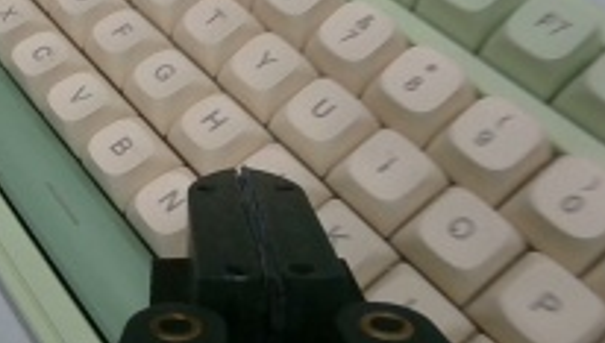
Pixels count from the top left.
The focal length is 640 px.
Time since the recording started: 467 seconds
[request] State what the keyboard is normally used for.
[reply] It is used for typing text and commands into a computer.
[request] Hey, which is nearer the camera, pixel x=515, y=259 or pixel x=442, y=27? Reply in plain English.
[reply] Pretty sure it's pixel x=515, y=259.
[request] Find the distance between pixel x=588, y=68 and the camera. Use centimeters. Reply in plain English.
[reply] Close to 13.9 centimeters.
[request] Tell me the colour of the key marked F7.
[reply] The F7 key is light green.
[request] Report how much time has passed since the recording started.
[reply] 467 seconds
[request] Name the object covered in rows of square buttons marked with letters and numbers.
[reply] A keyboard
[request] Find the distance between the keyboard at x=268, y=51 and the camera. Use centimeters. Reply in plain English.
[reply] Somewhere near 15.0 centimeters.
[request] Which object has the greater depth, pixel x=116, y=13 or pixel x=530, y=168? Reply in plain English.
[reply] That's pixel x=116, y=13.
